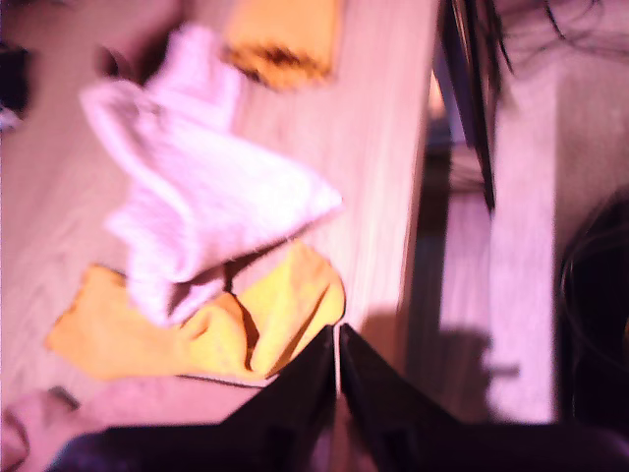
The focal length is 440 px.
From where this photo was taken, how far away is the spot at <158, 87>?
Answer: Approximately 322 mm
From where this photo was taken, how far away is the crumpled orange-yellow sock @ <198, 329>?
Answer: Approximately 242 mm
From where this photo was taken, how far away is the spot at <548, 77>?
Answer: Approximately 1006 mm
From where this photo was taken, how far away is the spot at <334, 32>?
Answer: Approximately 298 mm
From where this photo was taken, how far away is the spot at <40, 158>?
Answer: Approximately 405 mm
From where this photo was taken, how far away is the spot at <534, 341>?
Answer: Approximately 847 mm
